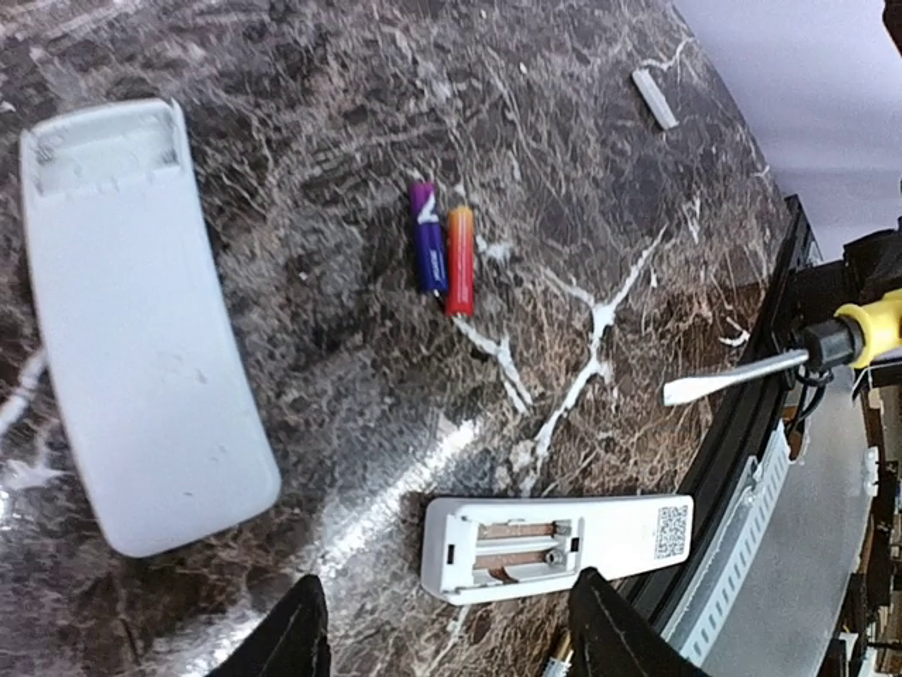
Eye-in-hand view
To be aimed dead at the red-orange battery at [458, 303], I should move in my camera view up.
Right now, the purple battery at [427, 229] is 12.5 centimetres from the gripper tips.
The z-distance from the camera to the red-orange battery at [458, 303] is 17.5 centimetres.
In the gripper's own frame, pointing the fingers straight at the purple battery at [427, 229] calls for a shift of 0.7 centimetres left and 5.3 centimetres up.
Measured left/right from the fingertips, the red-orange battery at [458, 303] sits 0.4 centimetres right.
